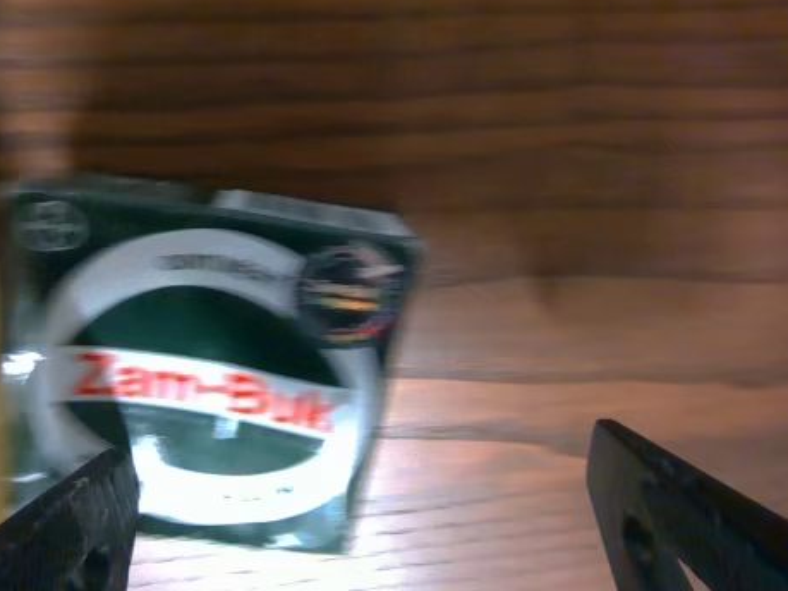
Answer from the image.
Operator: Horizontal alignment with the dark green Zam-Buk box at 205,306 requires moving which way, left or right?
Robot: left
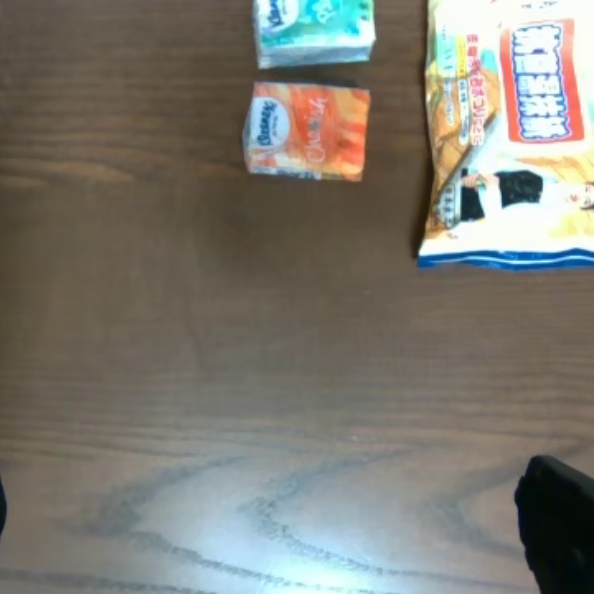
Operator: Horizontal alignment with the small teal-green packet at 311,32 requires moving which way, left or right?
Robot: right
